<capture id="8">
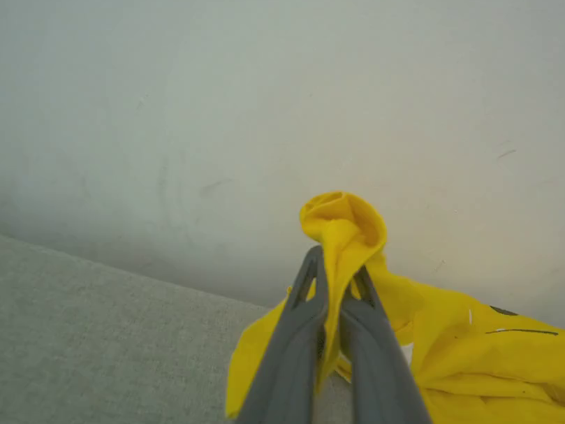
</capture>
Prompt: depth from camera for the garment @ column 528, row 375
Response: 0.204 meters

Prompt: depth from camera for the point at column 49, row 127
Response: 0.286 meters

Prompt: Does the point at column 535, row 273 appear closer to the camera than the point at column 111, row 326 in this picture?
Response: No

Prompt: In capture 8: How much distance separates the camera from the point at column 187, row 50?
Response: 0.235 meters

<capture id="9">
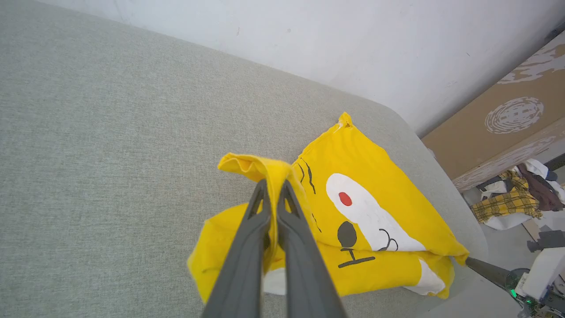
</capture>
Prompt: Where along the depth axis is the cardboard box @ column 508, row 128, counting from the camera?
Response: 0.802 meters

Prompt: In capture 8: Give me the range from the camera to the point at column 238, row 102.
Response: 0.251 meters

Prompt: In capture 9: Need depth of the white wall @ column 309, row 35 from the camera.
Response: 0.600 meters

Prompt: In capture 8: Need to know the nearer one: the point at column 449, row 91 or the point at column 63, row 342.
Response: The point at column 63, row 342

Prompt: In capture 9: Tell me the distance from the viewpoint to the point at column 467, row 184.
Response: 1.109 meters

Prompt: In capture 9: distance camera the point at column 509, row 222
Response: 1.143 meters

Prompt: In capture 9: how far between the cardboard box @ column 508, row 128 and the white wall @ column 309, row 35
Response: 0.855 meters

